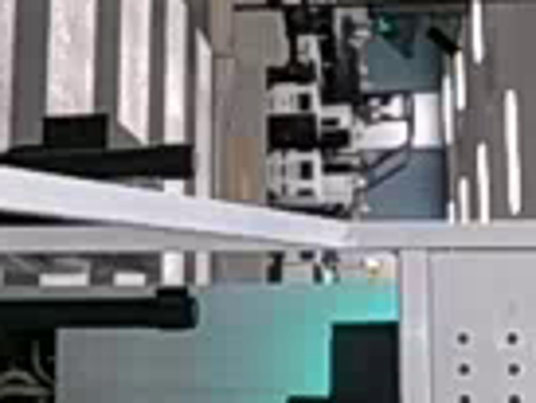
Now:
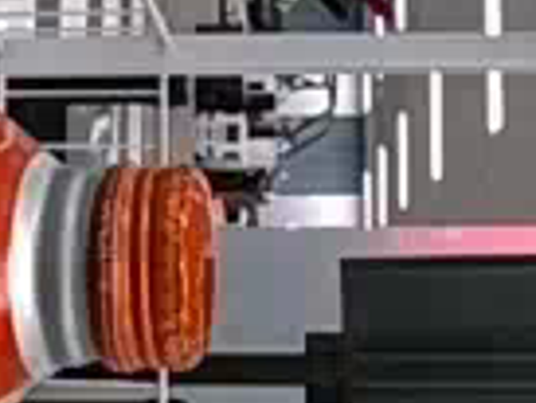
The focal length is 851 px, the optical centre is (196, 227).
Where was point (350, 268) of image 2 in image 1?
[340, 331]
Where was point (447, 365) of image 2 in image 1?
out of view
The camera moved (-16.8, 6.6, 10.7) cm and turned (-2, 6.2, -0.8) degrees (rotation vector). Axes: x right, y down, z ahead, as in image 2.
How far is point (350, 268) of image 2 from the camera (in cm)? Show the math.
Match in image 1: (340, 331)
Lens distortion: small
Without the rotation = (340, 331) rotated by (2, -6.2, 0.8) degrees = (245, 301)
Disparity in x = 245 − 350 = -105 px
Pixels from centre = 245 − 196 = 49 px
Depth = (focal length × move right − pixels from centre × move ahead) / disparity = (851 × (-16.8) − 49 × 10.7) / (-105) = (-14296.8 − 524.3) / (-105) = -14821.1 / (-105) = 141.2 cm
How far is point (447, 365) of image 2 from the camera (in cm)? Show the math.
Match in image 1: out of view, so can't triangulate
Estimated depth ≈ 129.1 cm
